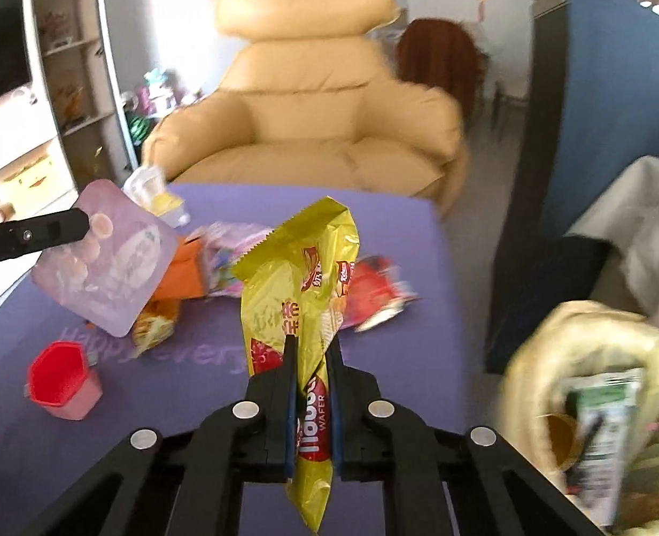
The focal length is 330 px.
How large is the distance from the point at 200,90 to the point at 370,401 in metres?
2.877

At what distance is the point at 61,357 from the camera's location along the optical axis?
0.212m

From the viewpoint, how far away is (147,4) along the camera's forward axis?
1502mm

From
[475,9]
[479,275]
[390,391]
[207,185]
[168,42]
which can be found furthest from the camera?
[475,9]

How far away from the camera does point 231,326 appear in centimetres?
28.3

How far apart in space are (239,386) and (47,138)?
1788mm

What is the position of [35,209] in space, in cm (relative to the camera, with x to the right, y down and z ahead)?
(-154.3, -30.7, 121.1)

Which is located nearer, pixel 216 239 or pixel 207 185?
pixel 216 239

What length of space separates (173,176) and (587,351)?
2.466ft

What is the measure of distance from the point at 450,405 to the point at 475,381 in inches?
26.55

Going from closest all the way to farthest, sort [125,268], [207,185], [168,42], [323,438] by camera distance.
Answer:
[323,438] < [125,268] < [207,185] < [168,42]

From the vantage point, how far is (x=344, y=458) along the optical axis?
66mm

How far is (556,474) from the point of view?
5.42 inches

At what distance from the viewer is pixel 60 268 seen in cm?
13.1

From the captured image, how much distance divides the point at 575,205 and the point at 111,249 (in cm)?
65.8

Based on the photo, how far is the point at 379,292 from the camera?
0.942 ft

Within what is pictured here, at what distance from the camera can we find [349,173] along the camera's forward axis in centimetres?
63.8

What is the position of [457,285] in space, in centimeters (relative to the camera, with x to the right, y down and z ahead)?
(44.8, 6.1, 110.1)

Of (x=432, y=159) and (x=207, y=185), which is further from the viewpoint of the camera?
(x=432, y=159)

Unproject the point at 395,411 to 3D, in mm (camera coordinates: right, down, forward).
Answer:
(17, 36, 77)

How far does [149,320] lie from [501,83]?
3.415 metres

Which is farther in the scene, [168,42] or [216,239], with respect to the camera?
[168,42]

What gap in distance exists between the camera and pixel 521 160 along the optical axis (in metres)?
0.815
